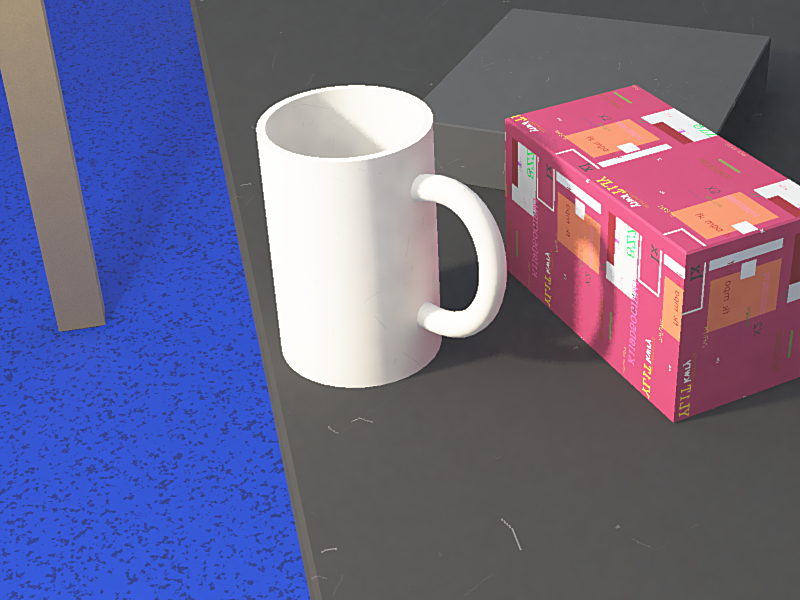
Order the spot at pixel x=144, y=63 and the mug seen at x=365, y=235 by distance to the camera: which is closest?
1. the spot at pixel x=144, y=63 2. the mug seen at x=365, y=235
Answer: 2. the mug seen at x=365, y=235
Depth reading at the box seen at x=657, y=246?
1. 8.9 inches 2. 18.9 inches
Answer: 2. 18.9 inches
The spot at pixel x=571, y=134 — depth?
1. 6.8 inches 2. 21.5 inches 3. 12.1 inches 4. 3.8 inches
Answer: 2. 21.5 inches
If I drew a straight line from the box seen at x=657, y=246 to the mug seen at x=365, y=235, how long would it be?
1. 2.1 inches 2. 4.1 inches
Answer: 2. 4.1 inches
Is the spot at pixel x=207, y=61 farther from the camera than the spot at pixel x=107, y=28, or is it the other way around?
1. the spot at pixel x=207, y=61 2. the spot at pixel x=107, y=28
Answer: 2. the spot at pixel x=107, y=28
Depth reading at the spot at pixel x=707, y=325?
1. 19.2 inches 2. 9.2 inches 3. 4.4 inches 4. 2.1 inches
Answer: 1. 19.2 inches
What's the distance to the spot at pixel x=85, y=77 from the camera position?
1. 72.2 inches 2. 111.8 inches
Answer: 2. 111.8 inches
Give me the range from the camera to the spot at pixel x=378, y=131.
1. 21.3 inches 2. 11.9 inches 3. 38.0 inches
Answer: 1. 21.3 inches
